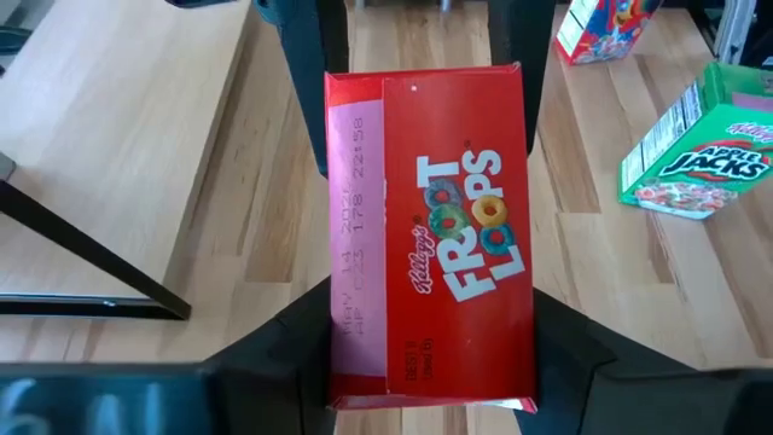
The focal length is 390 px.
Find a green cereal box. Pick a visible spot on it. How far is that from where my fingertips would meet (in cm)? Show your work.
Where the fingertips would meet: pixel (425, 289), depth ~ 11.0 cm
Green cereal box: pixel (698, 161), depth ~ 28.7 cm
Ahead = object depth - fingertip depth = 28.7 - 11.0 = 17.7 cm
Right of the fingertips ~ 21.9 cm
Down from the fingertips ~ -6.3 cm
Straight-line distance = sqrt(ahead**2 + right**2 + down**2) = sqrt(17.7**2 + 21.9**2 + (-6.3)**2) = 28.9 cm
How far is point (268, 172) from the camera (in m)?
0.359
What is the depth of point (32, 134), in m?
0.315
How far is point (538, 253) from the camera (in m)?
0.324
